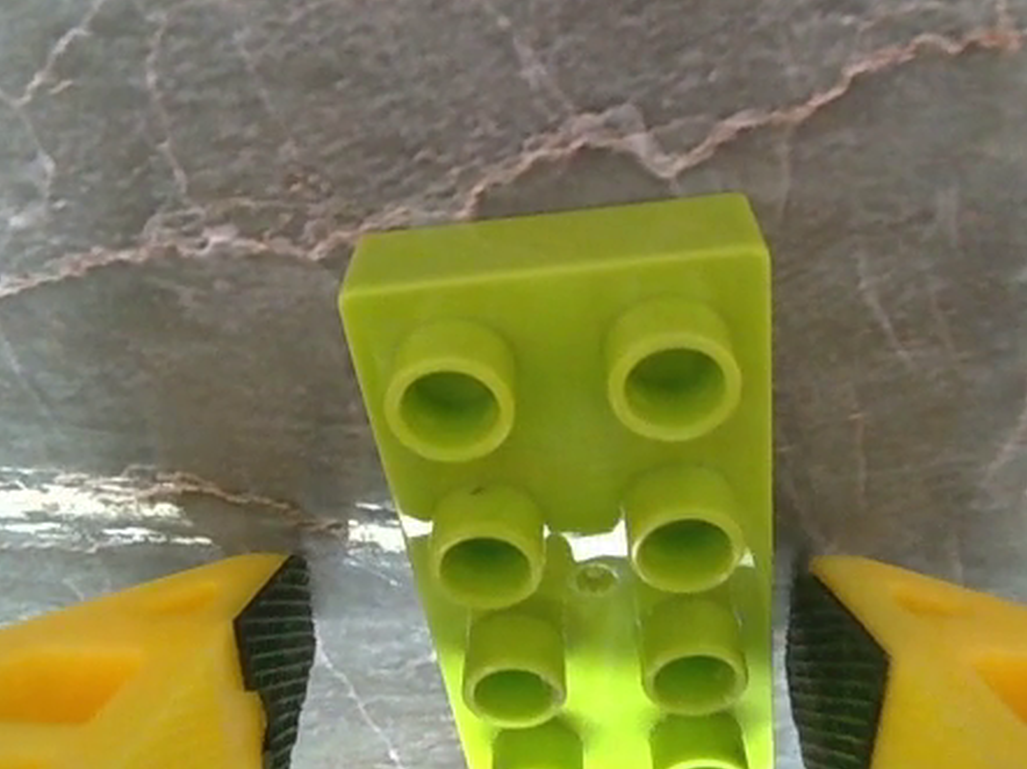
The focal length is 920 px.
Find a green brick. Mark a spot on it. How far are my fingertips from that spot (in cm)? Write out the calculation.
Where the fingertips would meet: at (548, 598), depth ~ 9.4 cm
Green brick: at (565, 368), depth ~ 6.9 cm
Forward = object depth - fingertip depth = 6.9 - 9.4 = -2.5 cm
Right of the fingertips ~ 0.1 cm
Down from the fingertips ~ -2.7 cm
Straight-line distance = sqrt(forward**2 + right**2 + down**2) = sqrt((-2.5)**2 + 0.1**2 + (-2.7)**2) = 3.7 cm
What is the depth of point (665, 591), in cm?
8.0
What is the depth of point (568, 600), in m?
0.081
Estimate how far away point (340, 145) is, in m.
0.070
